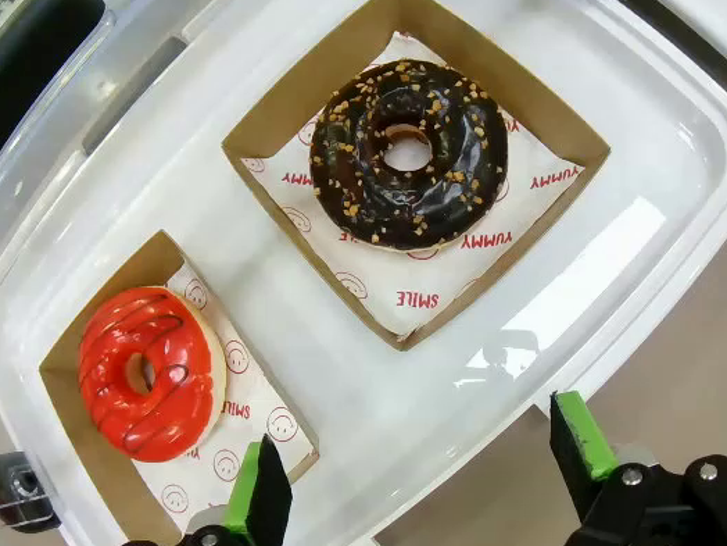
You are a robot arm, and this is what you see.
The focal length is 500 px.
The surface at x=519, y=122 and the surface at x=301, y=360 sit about 178mm from each other.
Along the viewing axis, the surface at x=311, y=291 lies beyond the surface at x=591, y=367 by 49mm.
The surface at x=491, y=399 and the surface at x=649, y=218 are 129mm apart.
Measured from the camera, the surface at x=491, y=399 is 239mm away.
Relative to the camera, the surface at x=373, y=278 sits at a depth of 259mm.
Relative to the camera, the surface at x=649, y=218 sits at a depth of 241mm.
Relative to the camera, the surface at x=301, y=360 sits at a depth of 259mm.
